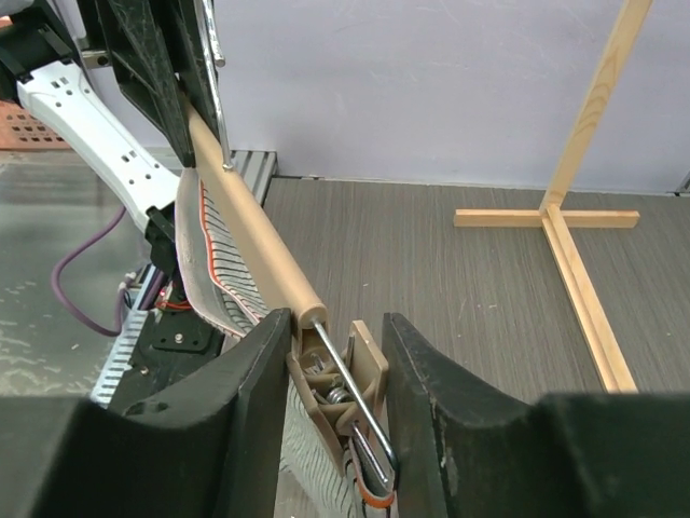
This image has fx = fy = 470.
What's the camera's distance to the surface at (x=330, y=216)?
About 0.723 metres
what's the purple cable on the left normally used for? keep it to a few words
carrying power or data
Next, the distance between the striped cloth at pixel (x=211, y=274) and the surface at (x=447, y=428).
About 0.189 metres
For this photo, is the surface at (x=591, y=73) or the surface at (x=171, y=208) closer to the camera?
The surface at (x=171, y=208)
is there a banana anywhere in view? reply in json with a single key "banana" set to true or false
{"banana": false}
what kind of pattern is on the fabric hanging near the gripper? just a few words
thin dark stripes on a pale background
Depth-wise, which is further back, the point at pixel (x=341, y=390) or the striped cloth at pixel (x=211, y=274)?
The striped cloth
